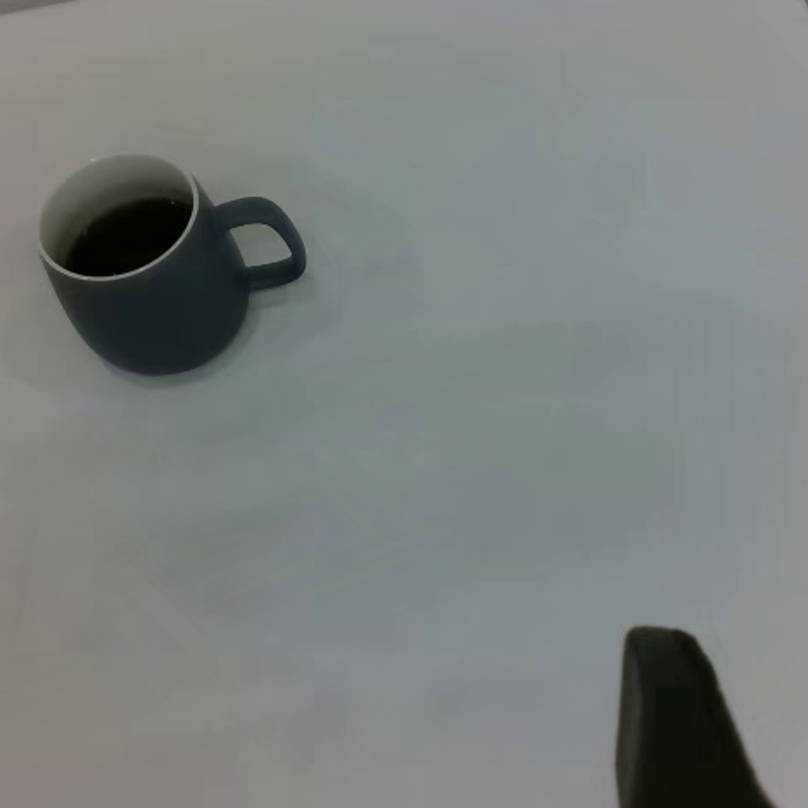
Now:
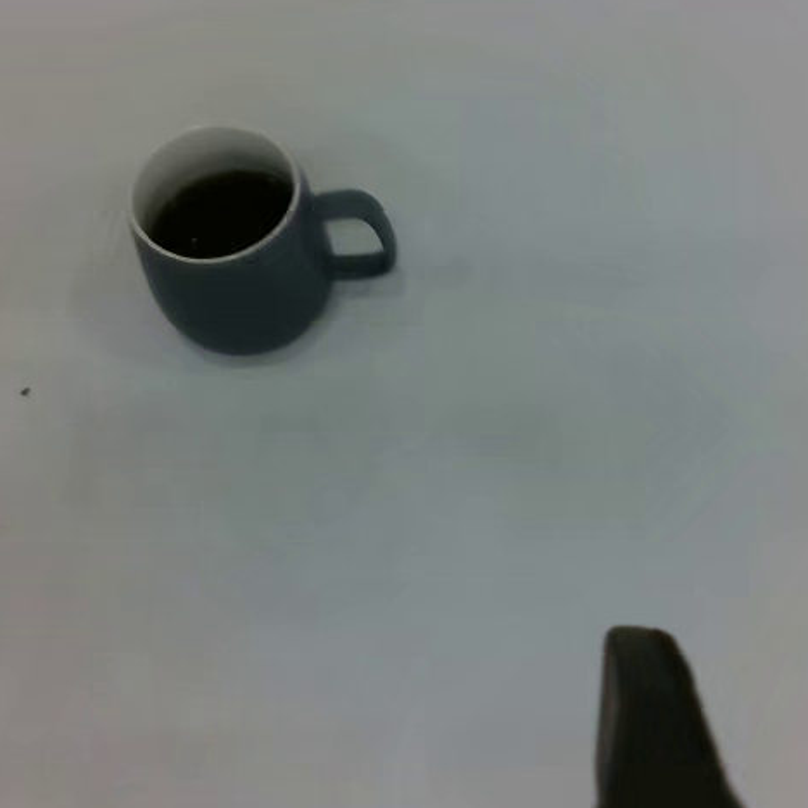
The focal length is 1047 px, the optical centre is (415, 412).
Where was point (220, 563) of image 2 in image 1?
[167, 571]
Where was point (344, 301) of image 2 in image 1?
[263, 311]
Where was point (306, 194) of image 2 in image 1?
[206, 206]
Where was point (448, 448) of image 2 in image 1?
[378, 430]
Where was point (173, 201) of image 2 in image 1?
[85, 232]
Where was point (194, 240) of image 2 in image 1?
[108, 271]
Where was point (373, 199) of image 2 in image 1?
[275, 205]
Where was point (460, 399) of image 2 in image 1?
[385, 384]
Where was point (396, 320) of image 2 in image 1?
[314, 319]
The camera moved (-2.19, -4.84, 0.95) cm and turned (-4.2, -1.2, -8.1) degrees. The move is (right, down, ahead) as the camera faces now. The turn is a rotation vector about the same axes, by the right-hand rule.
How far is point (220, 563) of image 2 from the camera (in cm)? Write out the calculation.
In image 1: (167, 571)
Lens distortion: small
With the camera's turn undone = (167, 571) rotated by (4.2, 1.2, 8.1) degrees = (177, 458)
Shift in y = 458 - 563 = -105 px
Pixels from centre = 458 - 412 = 46 px
Depth = (focal length * move down - pixels from centre * move ahead) / shift = (1047 * (-4.84) - 46 * 0.95) / (-105) = (-5067.48 - 43.7) / (-105) = -5111.18 / (-105) = 48.7 cm
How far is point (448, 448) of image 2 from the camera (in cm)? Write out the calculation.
In image 1: (378, 430)
Lens distortion: small
With the camera's turn undone = (378, 430) rotated by (4.2, 1.2, 8.1) degrees = (403, 350)
Shift in y = 350 - 448 = -98 px
Pixels from centre = 350 - 412 = -62 px
Depth = (focal length * move down - pixels from centre * move ahead) / shift = (1047 * (-4.84) - (-62) * 0.95) / (-98) = (-5067.48 - (-58.9)) / (-98) = -5008.58 / (-98) = 51.1 cm
